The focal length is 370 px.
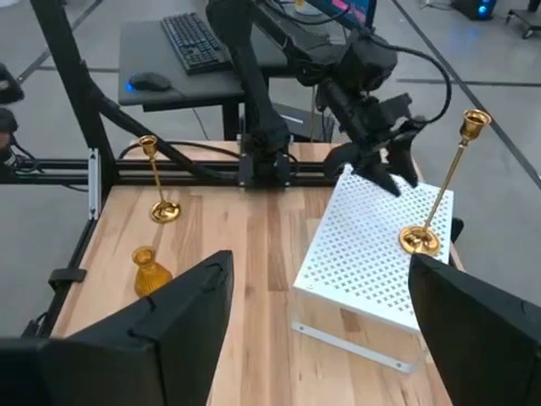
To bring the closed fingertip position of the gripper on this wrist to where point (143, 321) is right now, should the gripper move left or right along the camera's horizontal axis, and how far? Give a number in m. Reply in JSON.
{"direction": "left", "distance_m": 0.038}

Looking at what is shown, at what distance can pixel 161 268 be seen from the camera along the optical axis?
67.5 cm

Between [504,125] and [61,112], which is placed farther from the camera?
[504,125]

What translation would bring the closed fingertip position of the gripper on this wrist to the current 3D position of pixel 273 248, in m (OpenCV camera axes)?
(-0.009, 0.076, 0.652)

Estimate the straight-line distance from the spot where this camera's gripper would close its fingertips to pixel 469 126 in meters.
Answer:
0.376

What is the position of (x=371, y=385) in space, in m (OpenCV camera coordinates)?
(0.162, 0.292, 0.574)

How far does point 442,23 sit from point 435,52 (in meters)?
0.931

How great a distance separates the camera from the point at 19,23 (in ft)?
10.911

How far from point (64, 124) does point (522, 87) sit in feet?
12.251

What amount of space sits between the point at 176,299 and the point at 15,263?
1909 millimetres

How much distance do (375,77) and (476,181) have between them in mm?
2131

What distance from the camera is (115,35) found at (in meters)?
3.413

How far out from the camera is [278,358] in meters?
0.602

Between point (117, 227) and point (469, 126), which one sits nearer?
point (469, 126)

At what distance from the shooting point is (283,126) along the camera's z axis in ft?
2.607

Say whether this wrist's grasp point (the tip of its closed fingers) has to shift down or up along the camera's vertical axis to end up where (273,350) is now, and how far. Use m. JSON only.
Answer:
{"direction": "down", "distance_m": 0.229}

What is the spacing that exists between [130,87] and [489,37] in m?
4.385

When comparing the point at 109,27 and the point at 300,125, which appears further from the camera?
the point at 109,27

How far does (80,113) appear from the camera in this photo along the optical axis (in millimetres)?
735

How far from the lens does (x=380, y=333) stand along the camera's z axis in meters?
0.636

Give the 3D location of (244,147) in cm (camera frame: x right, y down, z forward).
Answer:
(-6.6, -14.2, 93.6)

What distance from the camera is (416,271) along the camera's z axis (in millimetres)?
98

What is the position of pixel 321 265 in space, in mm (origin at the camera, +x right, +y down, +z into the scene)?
(81, 98, 567)

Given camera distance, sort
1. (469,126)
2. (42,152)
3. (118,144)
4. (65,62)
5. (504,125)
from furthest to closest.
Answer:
1. (504,125)
2. (42,152)
3. (118,144)
4. (65,62)
5. (469,126)

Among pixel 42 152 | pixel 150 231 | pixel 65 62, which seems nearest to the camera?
pixel 65 62

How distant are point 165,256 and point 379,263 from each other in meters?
0.417

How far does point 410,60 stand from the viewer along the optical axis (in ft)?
11.408
